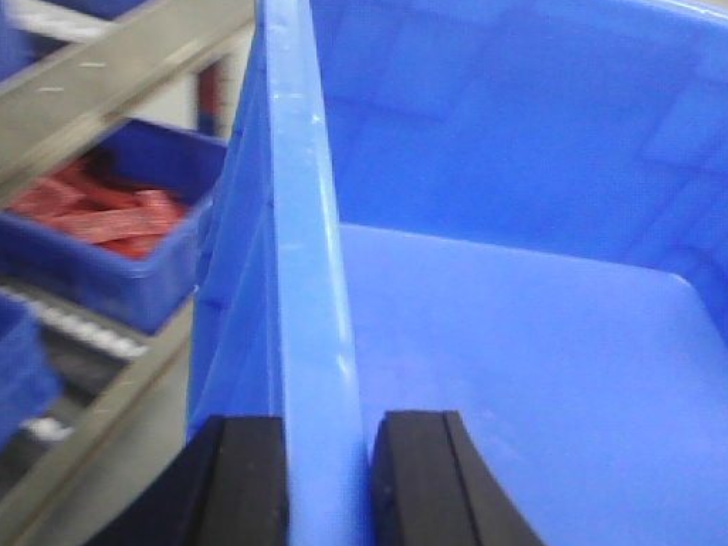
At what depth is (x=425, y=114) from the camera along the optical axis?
0.35 metres

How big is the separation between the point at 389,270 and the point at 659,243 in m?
0.17

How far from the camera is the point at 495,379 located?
0.36 metres

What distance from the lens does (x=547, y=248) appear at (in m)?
0.43

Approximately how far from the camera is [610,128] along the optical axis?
0.36 metres

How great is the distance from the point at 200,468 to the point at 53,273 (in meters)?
1.02

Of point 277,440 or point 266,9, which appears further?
point 266,9

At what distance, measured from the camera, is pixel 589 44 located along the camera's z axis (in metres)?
0.33

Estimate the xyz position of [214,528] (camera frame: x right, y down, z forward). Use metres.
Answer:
(-0.018, 0.031, 0.084)

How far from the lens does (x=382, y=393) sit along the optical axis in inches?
13.58

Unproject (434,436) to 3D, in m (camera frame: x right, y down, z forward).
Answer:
(0.010, 0.024, 0.104)

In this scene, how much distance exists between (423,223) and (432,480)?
31.5 cm

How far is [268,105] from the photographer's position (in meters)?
0.19

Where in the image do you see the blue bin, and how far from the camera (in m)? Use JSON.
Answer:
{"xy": [535, 370], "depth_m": 0.376}

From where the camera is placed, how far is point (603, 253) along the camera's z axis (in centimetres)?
43.2

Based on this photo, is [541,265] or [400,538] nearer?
[400,538]

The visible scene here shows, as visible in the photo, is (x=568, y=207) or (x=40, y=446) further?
(x=40, y=446)

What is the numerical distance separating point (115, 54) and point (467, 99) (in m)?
0.42
